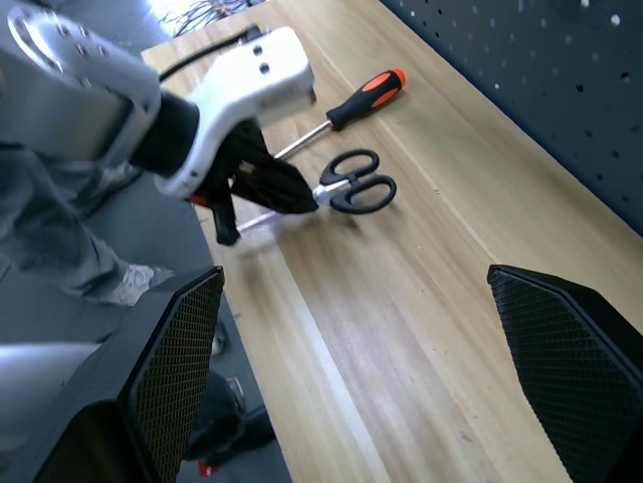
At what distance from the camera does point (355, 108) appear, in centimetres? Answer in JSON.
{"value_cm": 37.4}
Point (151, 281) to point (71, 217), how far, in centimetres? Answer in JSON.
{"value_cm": 27.6}
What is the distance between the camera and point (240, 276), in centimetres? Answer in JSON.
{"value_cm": 31.5}
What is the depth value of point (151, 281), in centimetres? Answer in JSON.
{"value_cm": 108.5}
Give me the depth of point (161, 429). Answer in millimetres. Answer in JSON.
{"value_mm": 66}
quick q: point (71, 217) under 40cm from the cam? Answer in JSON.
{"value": false}
